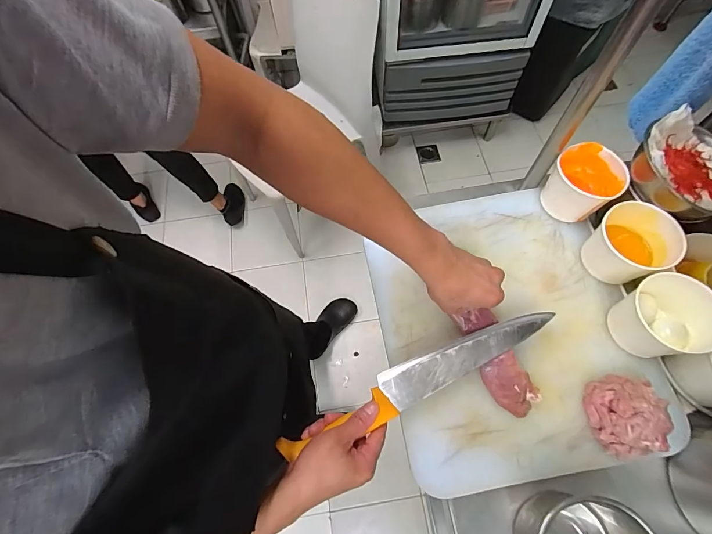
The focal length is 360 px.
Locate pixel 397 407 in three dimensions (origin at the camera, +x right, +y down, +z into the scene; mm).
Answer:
(49, 167, 424)

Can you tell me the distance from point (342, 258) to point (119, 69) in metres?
1.285

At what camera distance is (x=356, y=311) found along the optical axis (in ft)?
4.347

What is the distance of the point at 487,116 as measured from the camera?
5.014 ft

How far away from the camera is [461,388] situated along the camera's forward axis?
462mm

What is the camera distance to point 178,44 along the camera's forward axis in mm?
212

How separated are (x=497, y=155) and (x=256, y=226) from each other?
45.81 inches

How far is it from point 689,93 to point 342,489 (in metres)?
0.682

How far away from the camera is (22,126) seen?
0.168 m

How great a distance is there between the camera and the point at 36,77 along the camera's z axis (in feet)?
0.536

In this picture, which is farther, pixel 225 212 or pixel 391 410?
pixel 225 212

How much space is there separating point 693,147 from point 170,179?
189.1cm

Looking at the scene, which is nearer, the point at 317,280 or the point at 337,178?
the point at 337,178

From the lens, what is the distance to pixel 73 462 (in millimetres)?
180

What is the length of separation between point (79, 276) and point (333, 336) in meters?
1.136

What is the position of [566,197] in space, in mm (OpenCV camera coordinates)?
(324, -108, 550)

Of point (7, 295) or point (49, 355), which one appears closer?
point (7, 295)

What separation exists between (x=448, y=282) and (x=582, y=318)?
0.802 ft

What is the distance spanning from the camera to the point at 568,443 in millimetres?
430

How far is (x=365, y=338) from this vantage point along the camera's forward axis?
1.338 metres

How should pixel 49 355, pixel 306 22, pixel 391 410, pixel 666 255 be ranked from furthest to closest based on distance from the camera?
pixel 306 22
pixel 666 255
pixel 391 410
pixel 49 355

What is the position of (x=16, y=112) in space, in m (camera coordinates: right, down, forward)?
(-0.155, -0.071, 0.163)

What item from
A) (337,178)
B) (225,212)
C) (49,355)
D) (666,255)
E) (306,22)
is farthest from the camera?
(225,212)
